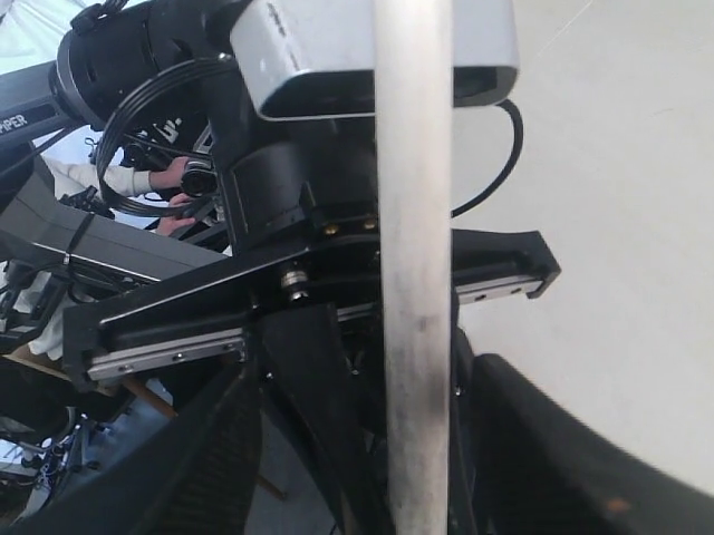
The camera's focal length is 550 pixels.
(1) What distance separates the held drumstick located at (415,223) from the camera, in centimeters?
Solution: Its depth is about 9.9 centimeters.
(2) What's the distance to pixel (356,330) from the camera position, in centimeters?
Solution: Estimated at 16.6 centimeters.
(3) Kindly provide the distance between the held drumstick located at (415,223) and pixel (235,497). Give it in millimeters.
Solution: It comes to 59 millimeters.
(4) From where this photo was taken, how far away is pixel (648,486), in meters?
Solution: 0.069 meters.
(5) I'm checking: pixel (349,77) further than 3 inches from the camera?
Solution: Yes
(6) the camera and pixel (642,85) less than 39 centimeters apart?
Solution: No
